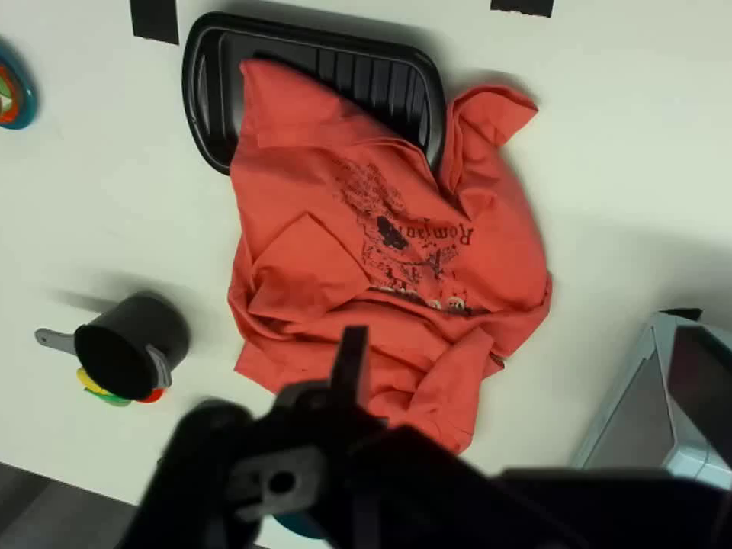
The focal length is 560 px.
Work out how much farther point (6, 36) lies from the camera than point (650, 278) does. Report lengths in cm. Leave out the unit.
8.5

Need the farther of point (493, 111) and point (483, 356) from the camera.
point (483, 356)

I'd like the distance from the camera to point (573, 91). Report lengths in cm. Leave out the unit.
46.8

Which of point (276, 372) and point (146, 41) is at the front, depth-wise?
point (146, 41)

